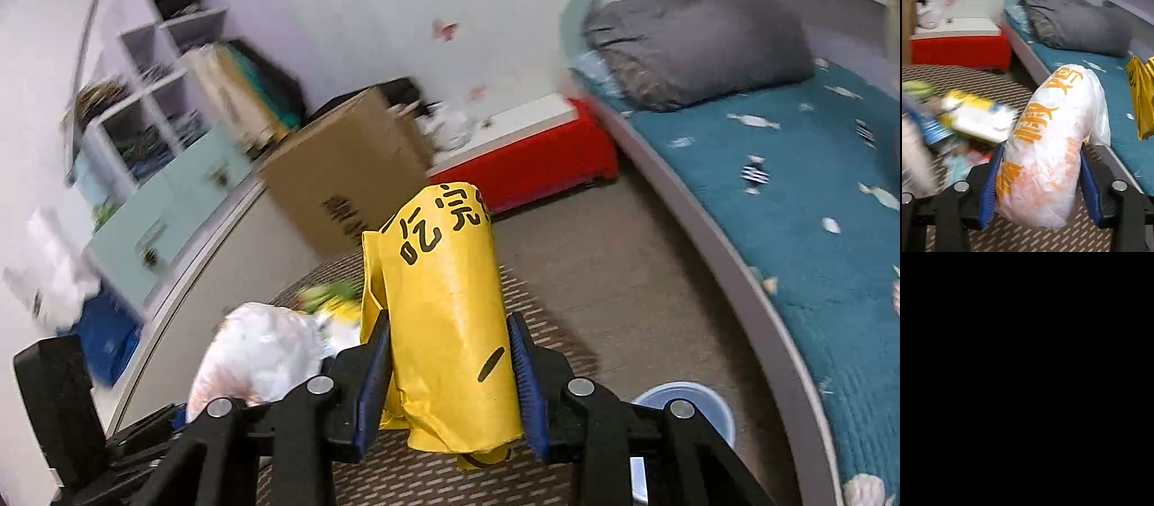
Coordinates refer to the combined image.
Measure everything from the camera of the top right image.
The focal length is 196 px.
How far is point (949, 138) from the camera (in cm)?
23.6
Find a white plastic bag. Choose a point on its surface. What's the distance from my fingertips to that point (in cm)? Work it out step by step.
Where the fingertips would meet: at (1038, 150), depth ≈ 13.1 cm
White plastic bag: at (1053, 141), depth ≈ 9.5 cm
Forward = object depth - fingertip depth = 9.5 - 13.1 = -3.6 cm
Right of the fingertips ≈ 0.8 cm
Down from the fingertips ≈ -1.4 cm
Straight-line distance = √(forward² + right² + down²) = √((-3.6)² + 0.8² + (-1.4)²) = 3.9 cm
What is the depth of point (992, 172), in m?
0.087
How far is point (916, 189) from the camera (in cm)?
16.0
